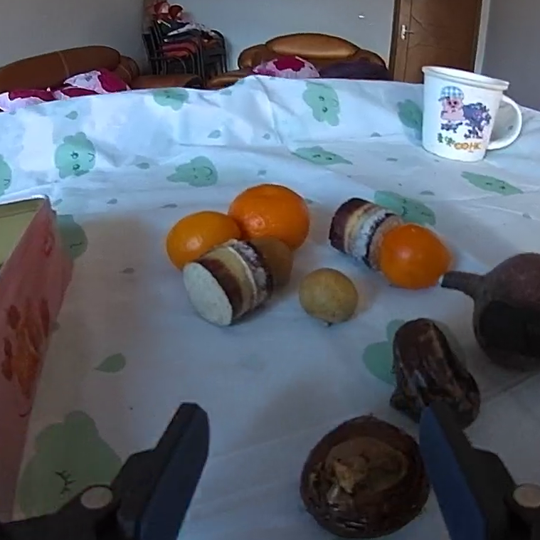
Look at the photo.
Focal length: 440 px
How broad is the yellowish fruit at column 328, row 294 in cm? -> 2.7
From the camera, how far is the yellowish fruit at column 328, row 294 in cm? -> 19.2
